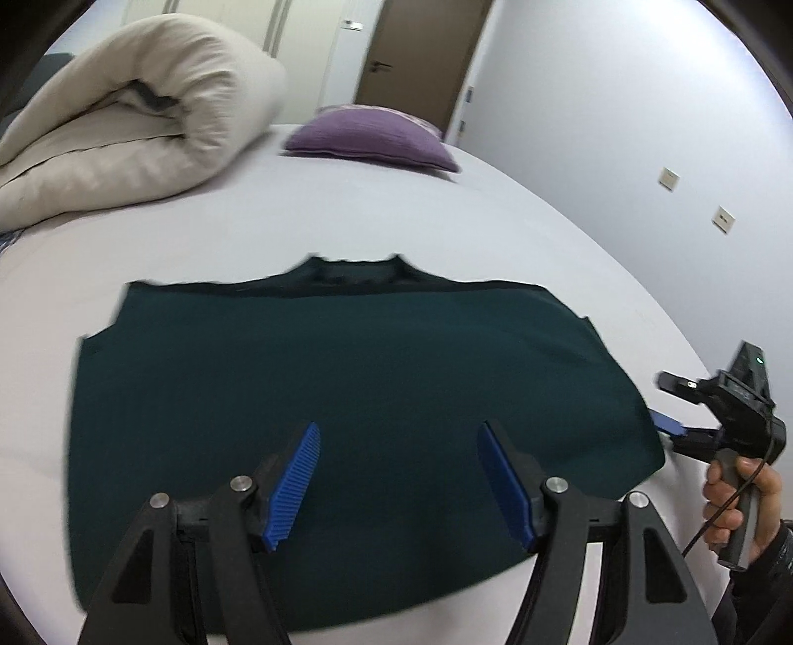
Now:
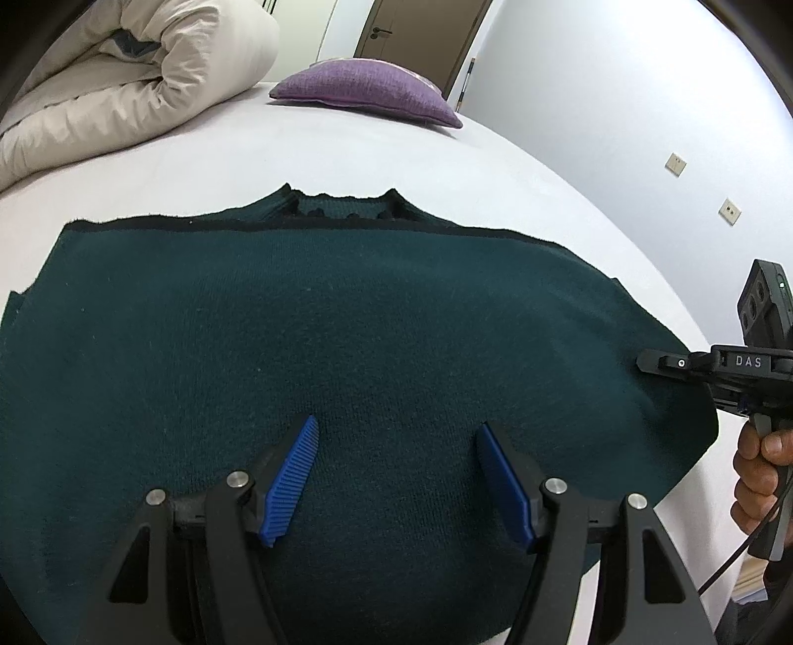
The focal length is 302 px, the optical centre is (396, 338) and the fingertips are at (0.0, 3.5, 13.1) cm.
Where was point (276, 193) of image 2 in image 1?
[305, 265]
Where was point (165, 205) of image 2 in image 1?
[211, 269]
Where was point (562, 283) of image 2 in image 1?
[542, 324]
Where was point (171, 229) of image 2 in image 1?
[223, 295]
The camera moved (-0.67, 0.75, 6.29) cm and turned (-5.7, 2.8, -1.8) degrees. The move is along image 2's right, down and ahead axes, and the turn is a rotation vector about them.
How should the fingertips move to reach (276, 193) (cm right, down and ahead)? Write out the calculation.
In image 1: (305, 265)
Lens distortion: too large to triangulate
Depth by eye ~ 20.4 cm
Right of the camera ~ -9.5 cm
Down from the camera ~ -11.4 cm
From the fingertips = (right, down, depth) - fingertips = (-9.5, -11.4, 20.4) - (0.0, 3.5, 13.1) = (-9.5, -14.9, 7.3) cm
If I closed now, would that point be between the fingertips? no
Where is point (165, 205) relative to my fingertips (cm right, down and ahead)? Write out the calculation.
In image 1: (211, 269)
Lens distortion: too large to triangulate
Depth by eye ~ 17.5 cm
Right of the camera ~ -19.0 cm
Down from the camera ~ -10.9 cm
From the fingertips = (right, down, depth) - fingertips = (-19.0, -10.9, 17.5) - (0.0, 3.5, 13.1) = (-19.0, -14.4, 4.4) cm
If I closed now, would that point be between the fingertips? no
